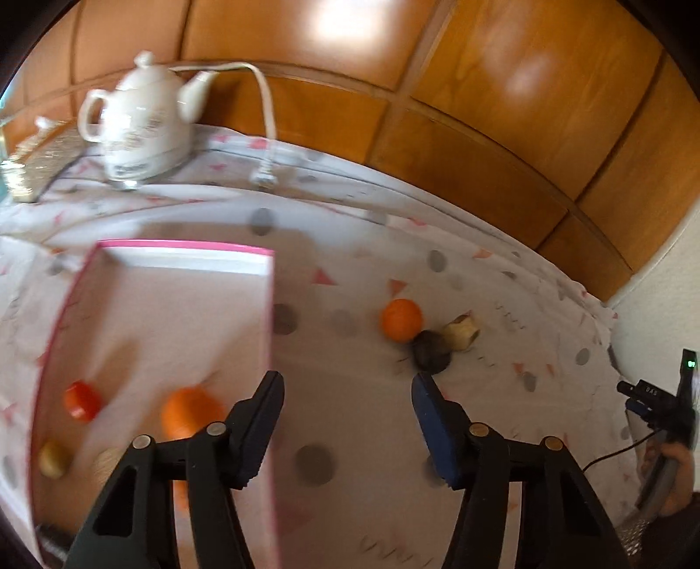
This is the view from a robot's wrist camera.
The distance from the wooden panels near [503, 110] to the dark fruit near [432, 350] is 373 mm.
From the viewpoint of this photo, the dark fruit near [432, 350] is 232 mm away.
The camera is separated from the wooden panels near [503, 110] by 274 mm.
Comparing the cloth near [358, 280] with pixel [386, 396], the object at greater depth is the cloth near [358, 280].
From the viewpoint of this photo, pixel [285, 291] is 240 mm away.
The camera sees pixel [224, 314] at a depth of 204 mm.
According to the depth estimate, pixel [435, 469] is 184 mm from the camera.
